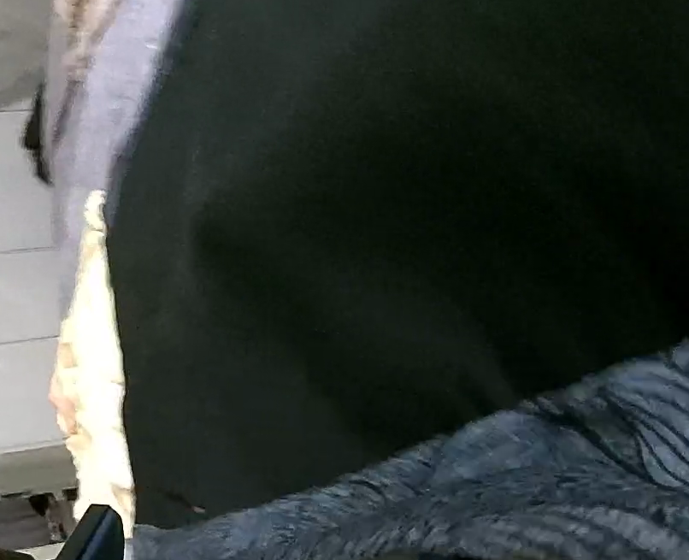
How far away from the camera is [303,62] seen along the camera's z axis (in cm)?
17.4

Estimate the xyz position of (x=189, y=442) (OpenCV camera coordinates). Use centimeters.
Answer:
(-8.3, 8.6, 26.4)

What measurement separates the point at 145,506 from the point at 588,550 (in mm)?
334

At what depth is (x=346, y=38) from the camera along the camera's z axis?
0.508 ft

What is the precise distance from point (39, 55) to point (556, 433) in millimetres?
2422

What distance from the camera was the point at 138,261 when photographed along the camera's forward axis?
0.345m

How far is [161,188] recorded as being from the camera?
311 millimetres

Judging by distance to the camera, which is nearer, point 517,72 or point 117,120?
point 517,72

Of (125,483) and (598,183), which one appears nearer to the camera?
(598,183)

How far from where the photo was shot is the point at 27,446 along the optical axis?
146.4 centimetres

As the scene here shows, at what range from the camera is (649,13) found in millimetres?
86

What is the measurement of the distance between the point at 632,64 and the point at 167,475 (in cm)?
31.1

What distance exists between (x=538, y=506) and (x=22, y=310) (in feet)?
6.423

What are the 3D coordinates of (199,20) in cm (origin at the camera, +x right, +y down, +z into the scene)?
(-7.4, -15.0, 26.3)

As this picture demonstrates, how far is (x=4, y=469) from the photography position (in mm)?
1435

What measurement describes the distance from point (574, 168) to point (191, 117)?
22.1 centimetres

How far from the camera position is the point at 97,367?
0.509 m

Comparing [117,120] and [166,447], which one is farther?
[117,120]

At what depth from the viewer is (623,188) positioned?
93 millimetres

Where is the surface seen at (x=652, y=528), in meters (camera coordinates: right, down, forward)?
(0.061, 0.043, 0.080)

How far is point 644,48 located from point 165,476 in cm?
32.4

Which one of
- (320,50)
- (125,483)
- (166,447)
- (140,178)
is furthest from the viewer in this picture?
(125,483)

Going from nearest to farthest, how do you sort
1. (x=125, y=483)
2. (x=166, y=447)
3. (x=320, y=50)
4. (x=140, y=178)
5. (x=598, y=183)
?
(x=598, y=183) → (x=320, y=50) → (x=166, y=447) → (x=140, y=178) → (x=125, y=483)
